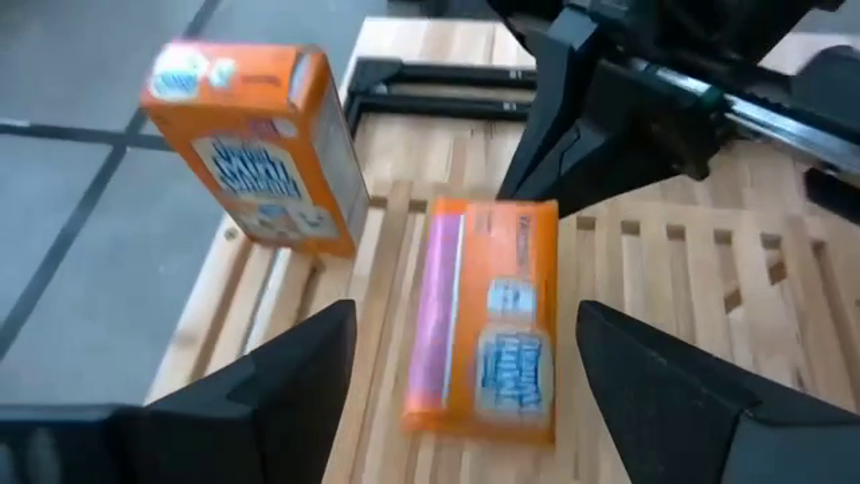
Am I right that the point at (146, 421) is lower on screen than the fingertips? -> yes
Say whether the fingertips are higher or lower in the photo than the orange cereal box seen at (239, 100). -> lower
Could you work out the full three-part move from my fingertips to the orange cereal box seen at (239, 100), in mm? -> left 87, up 51, forward 84
